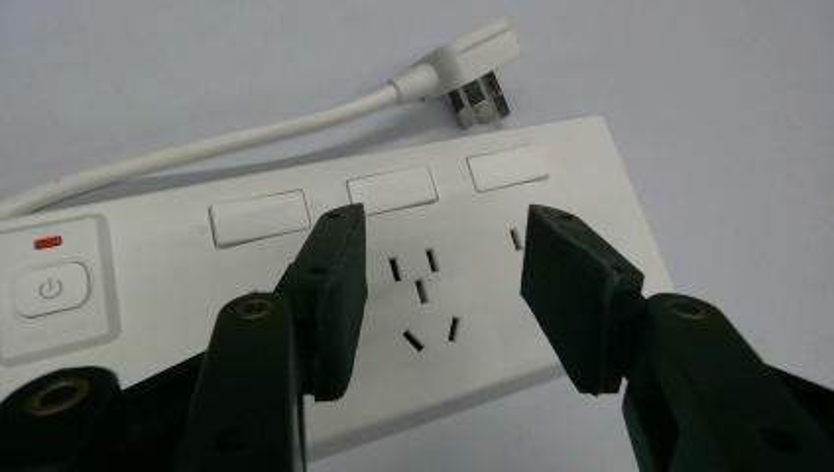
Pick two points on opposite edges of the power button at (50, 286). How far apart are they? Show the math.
Real size ≈ 1.3 cm
Opposite edges: (46, 267), (56, 311)
Size in the image = √((56 − 46)² + (311 − 267)²) = 45 px
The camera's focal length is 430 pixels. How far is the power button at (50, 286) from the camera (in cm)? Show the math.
Depth = focal length × real size / size in the image = 430 × 1.3 / 45 = 12.4 cm
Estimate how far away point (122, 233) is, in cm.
12.7
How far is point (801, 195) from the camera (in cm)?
20.8
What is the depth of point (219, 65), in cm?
17.4
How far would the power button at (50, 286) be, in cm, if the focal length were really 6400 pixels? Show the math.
Depth = focal length × real size / size in the image = 6400 × 1.3 / 45 = 184.9 cm
